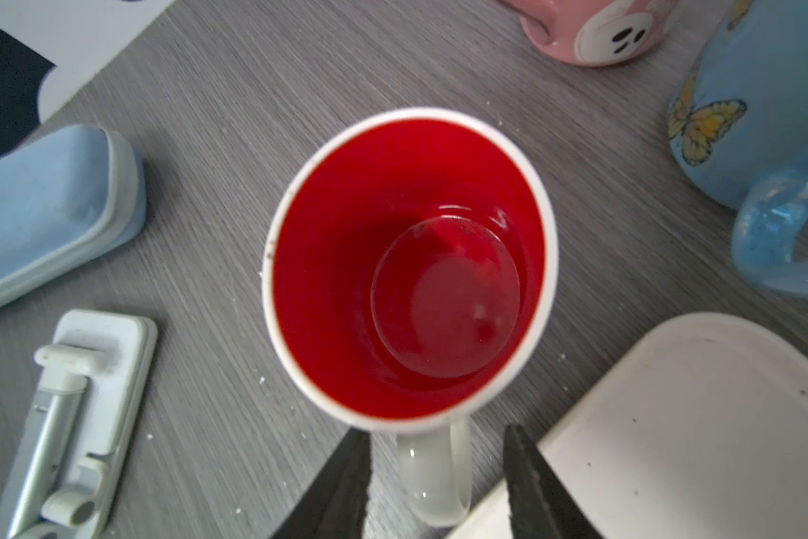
Moving straight at a fixed speed, which of the blue butterfly mug @ (792,115) or the pink ghost-print mug @ (595,13) would take the camera more seconds to touch?
A. the blue butterfly mug
B. the pink ghost-print mug
B
Would sliding the blue butterfly mug @ (792,115) a little leftward in the image bring it nearer to the pink ghost-print mug @ (595,13)?
A. yes
B. no
A
In a camera coordinate system whose z axis points into the scene, would the pink ghost-print mug @ (595,13) sit at a lower z than the blue butterfly mug @ (792,115)?
A. yes
B. no
B
In a horizontally flipped copy of this photo, is the pink ghost-print mug @ (595,13) to the left or right of the blue butterfly mug @ (792,115)?
A. left
B. right
B
Reading the image line by line, starting at the top like a page of text, which of the blue butterfly mug @ (792,115) or the pink ghost-print mug @ (595,13) comes earlier?
A. the pink ghost-print mug
B. the blue butterfly mug
A
Using screen coordinates where y increases downward, is the dy needed to move a cursor from the blue butterfly mug @ (792,115) to the pink ghost-print mug @ (595,13) negative or positive?
A. negative
B. positive
A
